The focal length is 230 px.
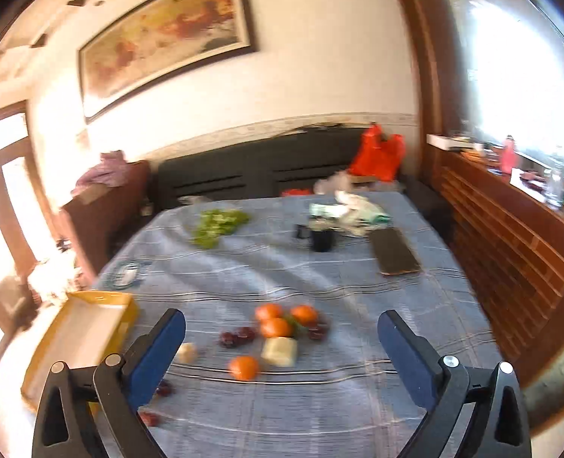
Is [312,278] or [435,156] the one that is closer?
[312,278]

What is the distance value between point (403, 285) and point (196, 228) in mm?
586

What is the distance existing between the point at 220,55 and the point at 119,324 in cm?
186.3

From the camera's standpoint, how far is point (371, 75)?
137.5 cm

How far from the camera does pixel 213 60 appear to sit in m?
1.396

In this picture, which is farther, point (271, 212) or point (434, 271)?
point (271, 212)

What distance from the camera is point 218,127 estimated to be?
1694 millimetres

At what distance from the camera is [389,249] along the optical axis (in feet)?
1.445

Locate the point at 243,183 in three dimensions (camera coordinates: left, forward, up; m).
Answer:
(0.274, 1.605, 0.320)

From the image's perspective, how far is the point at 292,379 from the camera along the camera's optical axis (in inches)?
10.11

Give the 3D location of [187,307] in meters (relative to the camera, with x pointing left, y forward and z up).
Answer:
(0.182, 0.397, -0.147)

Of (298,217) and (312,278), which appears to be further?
(298,217)

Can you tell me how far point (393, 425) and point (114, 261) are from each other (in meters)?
0.770

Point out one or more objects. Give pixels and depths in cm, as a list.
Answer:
- yellow tray (127,311): 34.8 cm

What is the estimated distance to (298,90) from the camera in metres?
1.510

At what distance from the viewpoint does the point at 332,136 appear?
150.1 cm

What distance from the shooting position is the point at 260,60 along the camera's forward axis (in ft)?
4.590

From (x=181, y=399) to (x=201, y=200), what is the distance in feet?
4.718
